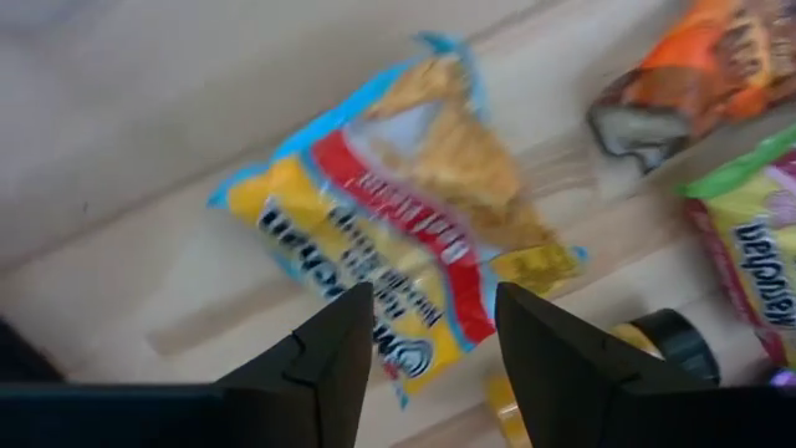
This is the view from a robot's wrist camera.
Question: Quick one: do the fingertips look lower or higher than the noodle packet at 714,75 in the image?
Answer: Lower

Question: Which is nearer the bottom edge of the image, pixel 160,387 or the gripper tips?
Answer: Pixel 160,387

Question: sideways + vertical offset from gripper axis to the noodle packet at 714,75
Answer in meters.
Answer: Right by 0.118 meters and up by 0.058 meters

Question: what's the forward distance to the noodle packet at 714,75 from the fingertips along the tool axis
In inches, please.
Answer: 3.1 inches

